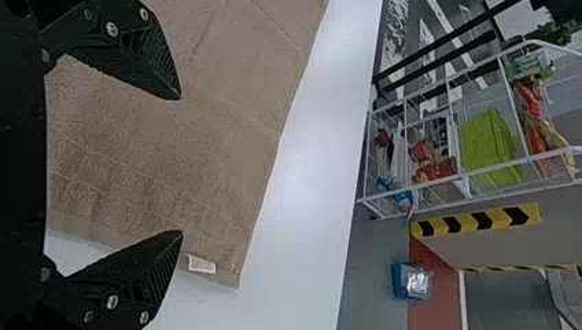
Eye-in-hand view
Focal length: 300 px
**Question:** I'd like the distance from the camera to the brown towel at pixel (158, 145). Reply in plain English.
**Answer:** That's 31 centimeters.

**Question:** I'd like the distance from the camera to the panel at pixel (481, 248). Reply in plain English.
**Answer:** That's 219 centimeters.

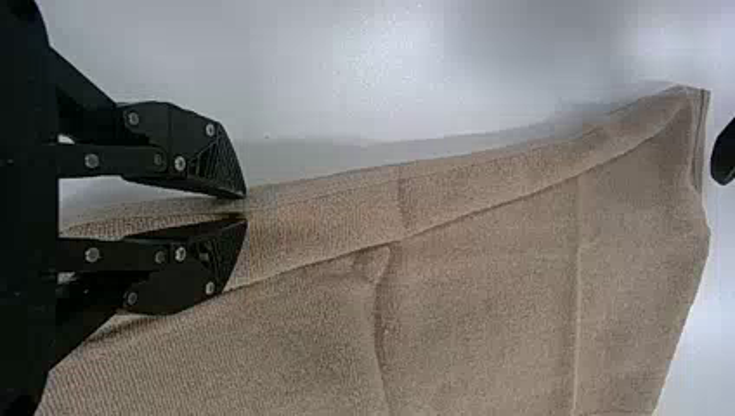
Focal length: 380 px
**Question:** I'd like the distance from the camera to the towel at pixel (484, 293). Reply in plain English.
**Answer:** That's 29 centimeters.

**Question:** I'd like the distance from the camera to point (654, 117). Reply in plain English.
**Answer:** That's 35 centimeters.

